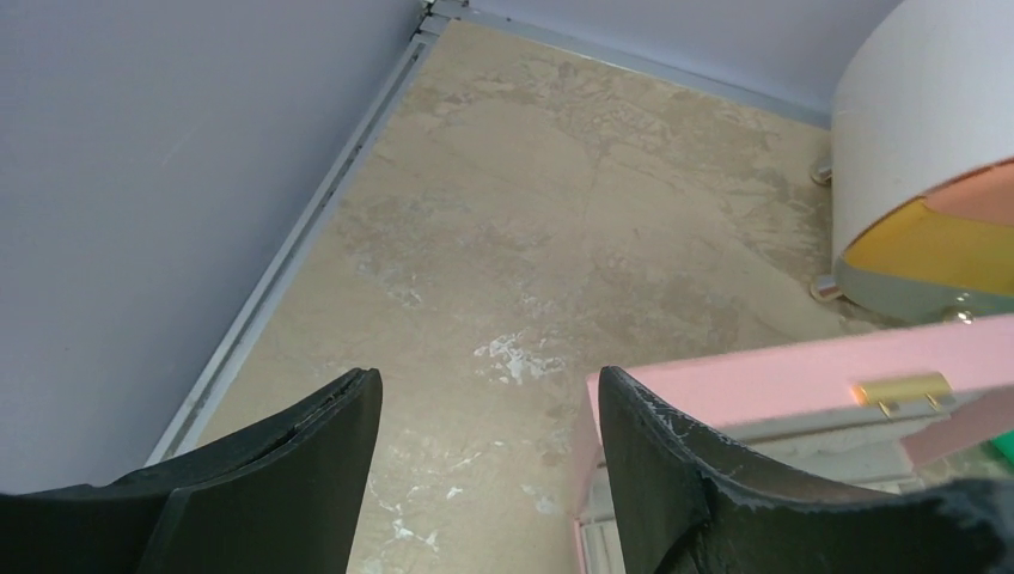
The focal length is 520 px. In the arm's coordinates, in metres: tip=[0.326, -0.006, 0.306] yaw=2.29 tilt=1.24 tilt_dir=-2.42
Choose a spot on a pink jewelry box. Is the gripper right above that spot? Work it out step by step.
Pink jewelry box: at (860, 405)
Spot straight below the gripper: (506, 465)
Error right in the image ≈ 0.133 m
Error up in the image ≈ 0.000 m
Image right, in the arm's axes = (cos(yaw), sin(yaw)) = (cos(2.29), sin(2.29)) = (-0.659, 0.752)
Image up, in the arm's axes = (-sin(yaw), cos(yaw)) = (-0.752, -0.659)
Move = error right × image right + error up × image up = 0.133 × (-0.659, 0.752) + 0.000 × (-0.752, -0.659) = (-0.088, 0.100) m
New position = tip + move = (0.326, -0.006) + (-0.088, 0.100) = (0.238, 0.094) m
Distance to move = √((-0.088)² + 0.100²) = 0.133 m
Lined up (within 0.02 m)? 0.133 ≥ 0.02, so no
